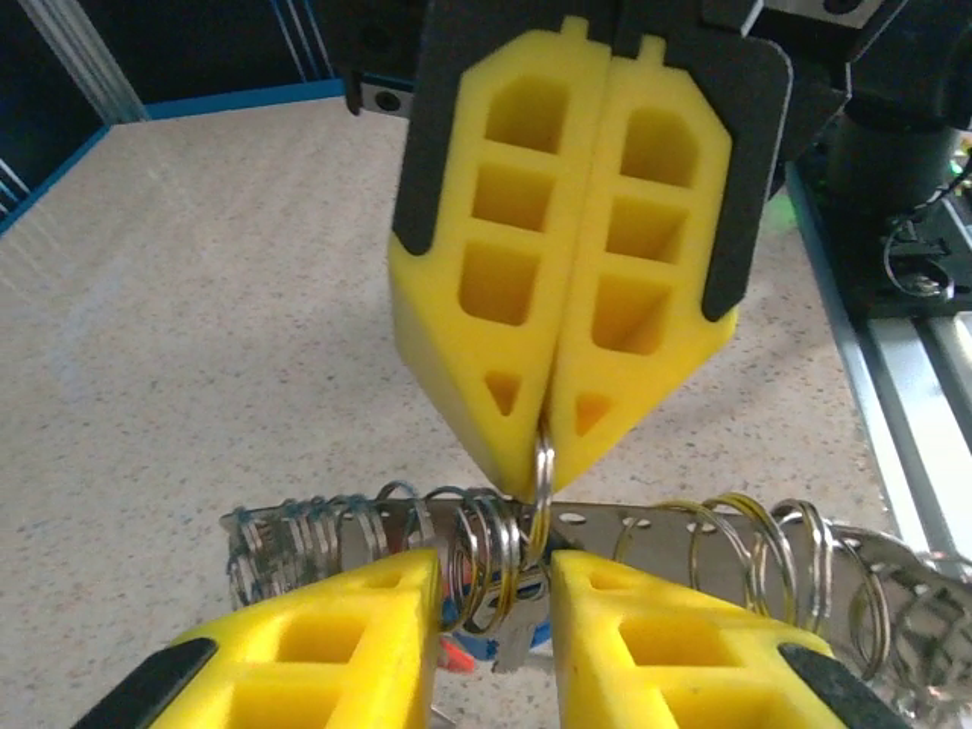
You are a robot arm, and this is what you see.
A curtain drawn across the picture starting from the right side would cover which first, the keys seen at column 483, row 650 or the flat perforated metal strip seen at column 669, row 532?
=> The flat perforated metal strip
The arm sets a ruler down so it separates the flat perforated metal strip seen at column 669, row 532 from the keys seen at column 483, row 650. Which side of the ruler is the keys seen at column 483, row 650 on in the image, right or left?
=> Left
